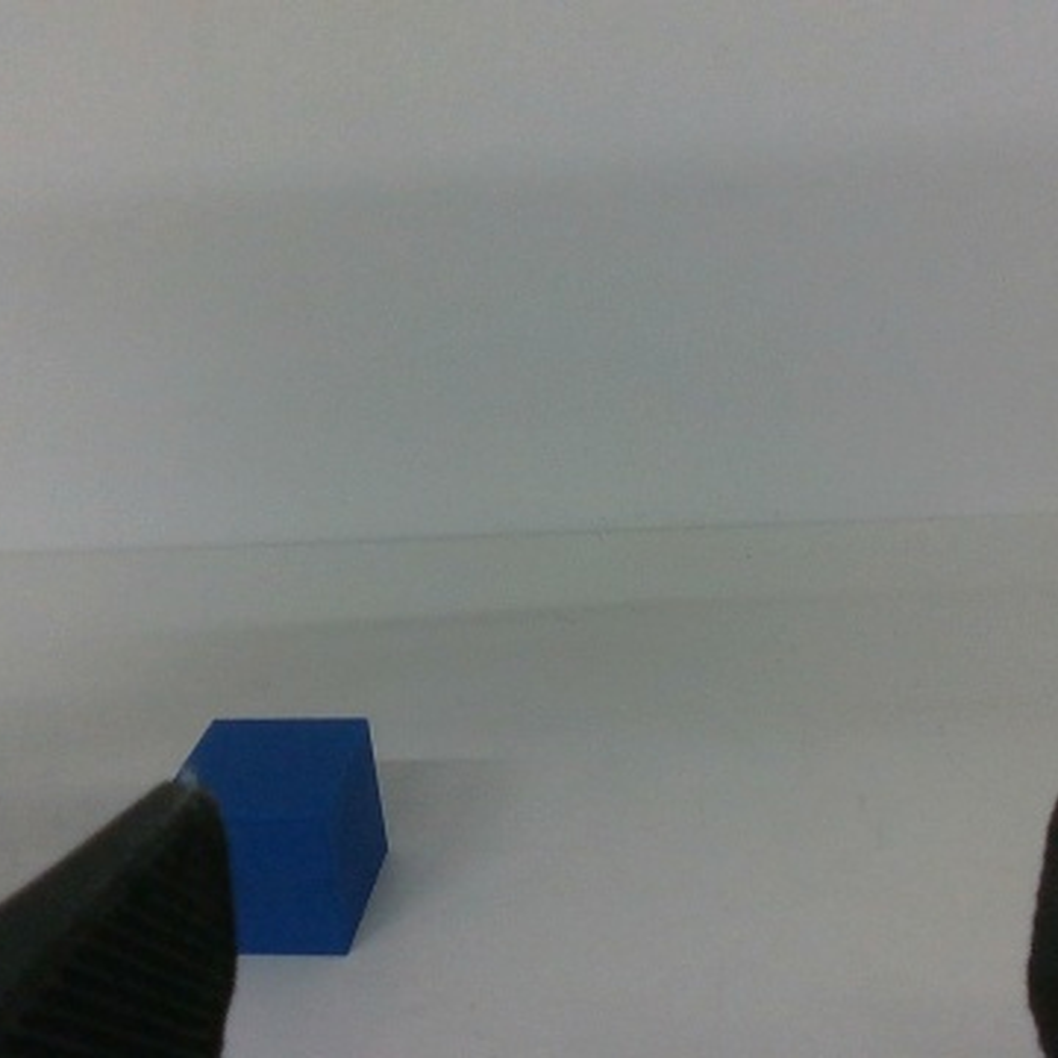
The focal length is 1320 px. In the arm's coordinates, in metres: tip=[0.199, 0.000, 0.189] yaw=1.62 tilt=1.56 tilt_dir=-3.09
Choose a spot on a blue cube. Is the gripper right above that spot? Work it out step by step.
Blue cube: at (286, 768)
Spot straight below the gripper: below the image
Error right in the image ≈ -0.098 m
Error up in the image ≈ 0.241 m
Image right, in the arm's axes = (cos(yaw), sin(yaw)) = (cos(1.62), sin(1.62)) = (-0.049, 0.999)
Image up, in the arm's axes = (-sin(yaw), cos(yaw)) = (-0.999, -0.049)
Move = error right × image right + error up × image up = -0.098 × (-0.049, 0.999) + 0.241 × (-0.999, -0.049) = (-0.236, -0.110) m
Target = tip + move = (0.199, 0.000) + (-0.236, -0.110) = (-0.037, -0.110) m
Length of the move = √((-0.236)² + (-0.110)²) = 0.260 m
Lined up (within 0.02 m)? 0.260 ≥ 0.02, so no
